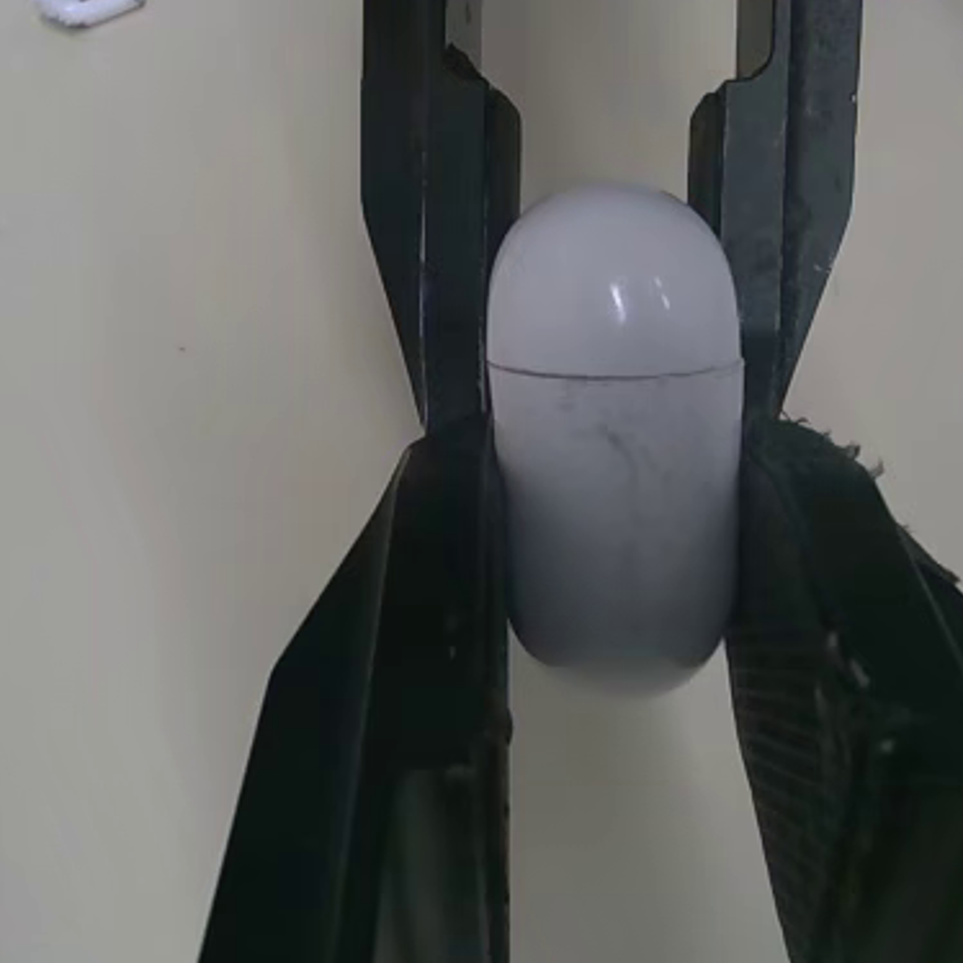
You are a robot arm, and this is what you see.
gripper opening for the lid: 2cm
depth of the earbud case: 8cm
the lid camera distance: 8cm
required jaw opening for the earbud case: 2cm
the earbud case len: 4cm
